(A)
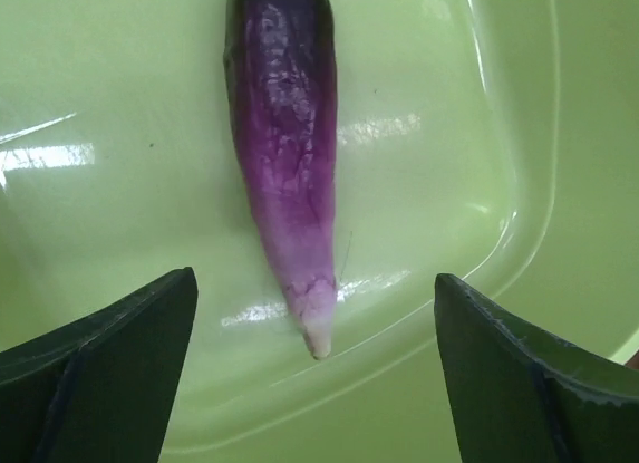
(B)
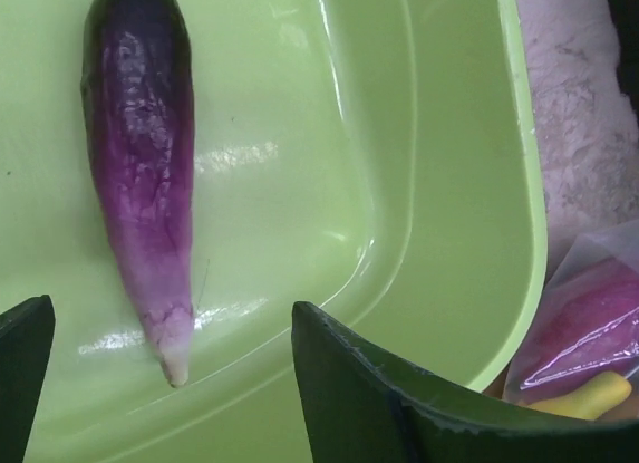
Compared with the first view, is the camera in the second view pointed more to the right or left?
right
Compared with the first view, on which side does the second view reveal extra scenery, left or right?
right
